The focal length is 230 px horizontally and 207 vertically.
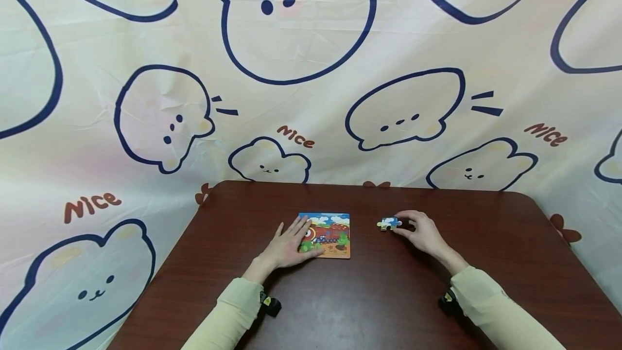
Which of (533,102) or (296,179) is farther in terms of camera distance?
(296,179)

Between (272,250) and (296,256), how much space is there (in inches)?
2.28

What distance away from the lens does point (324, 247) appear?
0.589 m

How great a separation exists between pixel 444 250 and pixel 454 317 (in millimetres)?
145

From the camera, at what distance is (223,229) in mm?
652

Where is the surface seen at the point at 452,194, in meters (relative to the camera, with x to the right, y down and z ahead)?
(0.415, 0.064, 0.710)

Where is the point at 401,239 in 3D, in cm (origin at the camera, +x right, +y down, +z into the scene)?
(22.0, 18.5, 60.4)

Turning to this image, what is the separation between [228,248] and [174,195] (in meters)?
0.204

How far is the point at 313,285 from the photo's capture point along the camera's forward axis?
1.734ft

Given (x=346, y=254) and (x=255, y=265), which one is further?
(x=346, y=254)

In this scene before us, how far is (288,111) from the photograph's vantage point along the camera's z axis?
55.7 centimetres

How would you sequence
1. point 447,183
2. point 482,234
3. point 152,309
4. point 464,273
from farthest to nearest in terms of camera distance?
1. point 447,183
2. point 482,234
3. point 152,309
4. point 464,273

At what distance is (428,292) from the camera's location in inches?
19.79

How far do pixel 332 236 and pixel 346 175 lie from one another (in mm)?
221

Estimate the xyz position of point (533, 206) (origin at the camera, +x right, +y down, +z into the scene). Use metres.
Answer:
(0.624, 0.100, 0.668)

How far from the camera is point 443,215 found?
2.127ft

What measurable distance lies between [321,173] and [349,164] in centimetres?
9.5

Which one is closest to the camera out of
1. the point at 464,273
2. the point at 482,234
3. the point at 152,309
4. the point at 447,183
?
the point at 464,273

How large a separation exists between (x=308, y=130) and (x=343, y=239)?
0.325 m

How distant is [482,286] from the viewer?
1.308 ft

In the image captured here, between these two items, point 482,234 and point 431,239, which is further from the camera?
point 482,234

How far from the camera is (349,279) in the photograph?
53.3cm

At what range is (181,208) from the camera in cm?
62.8
